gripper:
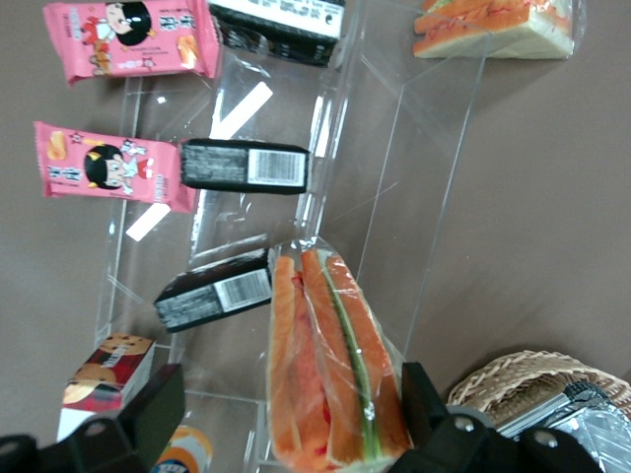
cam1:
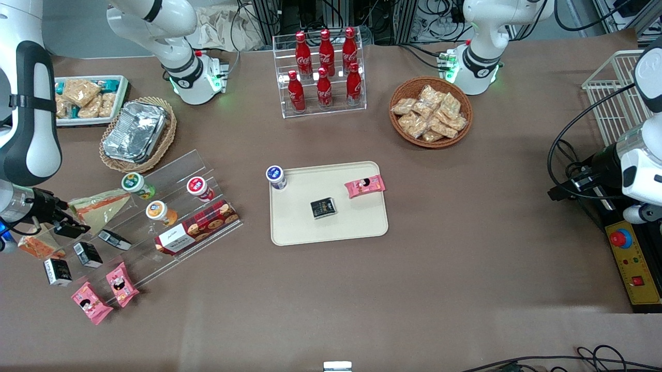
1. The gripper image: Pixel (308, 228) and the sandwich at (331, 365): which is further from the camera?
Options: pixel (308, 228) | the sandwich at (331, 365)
pixel (308, 228)
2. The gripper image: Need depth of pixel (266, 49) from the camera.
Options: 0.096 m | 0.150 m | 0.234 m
0.234 m
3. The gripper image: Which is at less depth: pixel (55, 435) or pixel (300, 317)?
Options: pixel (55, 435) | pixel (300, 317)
pixel (300, 317)
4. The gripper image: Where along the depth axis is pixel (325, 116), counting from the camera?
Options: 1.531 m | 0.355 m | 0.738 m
0.355 m
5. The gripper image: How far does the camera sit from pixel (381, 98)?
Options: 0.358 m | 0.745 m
0.358 m
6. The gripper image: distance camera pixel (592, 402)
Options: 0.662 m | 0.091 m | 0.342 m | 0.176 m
0.342 m
